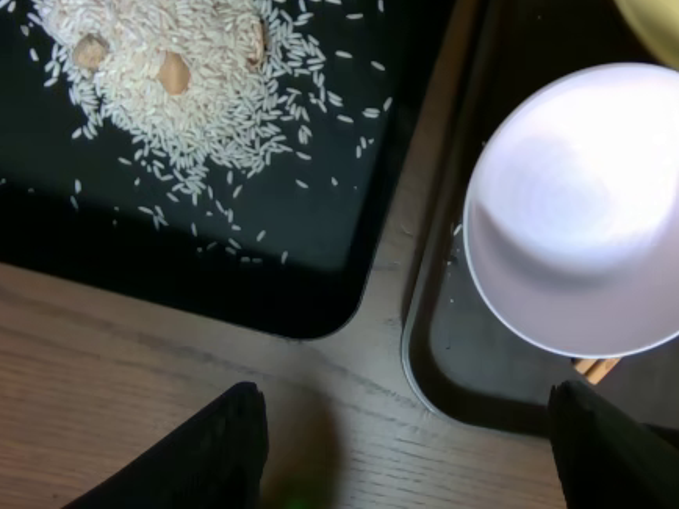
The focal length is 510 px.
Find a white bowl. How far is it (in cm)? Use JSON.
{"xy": [614, 204], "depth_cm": 24.3}
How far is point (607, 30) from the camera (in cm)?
22.6
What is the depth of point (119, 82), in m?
0.222
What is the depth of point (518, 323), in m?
0.215
